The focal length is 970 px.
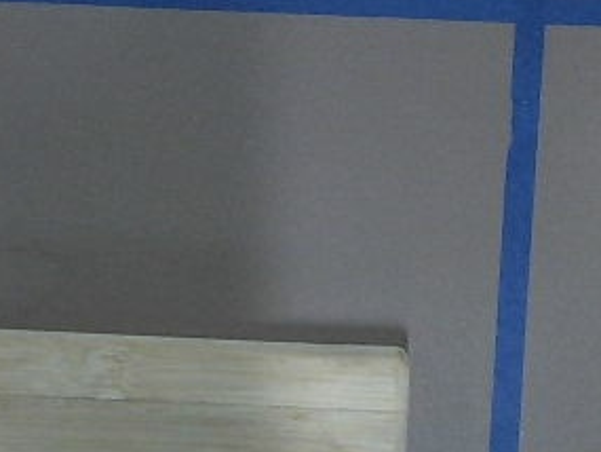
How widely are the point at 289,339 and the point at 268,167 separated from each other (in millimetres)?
60

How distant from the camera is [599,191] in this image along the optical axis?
0.33 meters

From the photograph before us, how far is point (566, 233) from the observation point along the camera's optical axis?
33.3 centimetres

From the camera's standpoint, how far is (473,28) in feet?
1.07

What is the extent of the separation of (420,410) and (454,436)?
1.5cm

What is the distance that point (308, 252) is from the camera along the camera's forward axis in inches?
13.29

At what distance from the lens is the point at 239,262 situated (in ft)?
1.11

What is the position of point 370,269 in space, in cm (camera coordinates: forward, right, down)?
(33.7, 2.4, 1.5)

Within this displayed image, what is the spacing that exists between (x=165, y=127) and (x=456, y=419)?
0.14 m

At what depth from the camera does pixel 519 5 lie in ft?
1.07

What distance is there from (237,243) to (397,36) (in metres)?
0.09

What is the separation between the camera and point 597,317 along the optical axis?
1.100 feet

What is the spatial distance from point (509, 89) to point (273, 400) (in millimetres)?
131

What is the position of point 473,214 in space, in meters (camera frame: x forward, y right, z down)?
(0.334, 0.059, -0.004)

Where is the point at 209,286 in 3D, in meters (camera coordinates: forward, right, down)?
(0.340, -0.031, 0.021)

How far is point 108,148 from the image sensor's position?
0.34 meters

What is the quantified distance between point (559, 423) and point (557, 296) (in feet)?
0.14

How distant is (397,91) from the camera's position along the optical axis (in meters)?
0.33
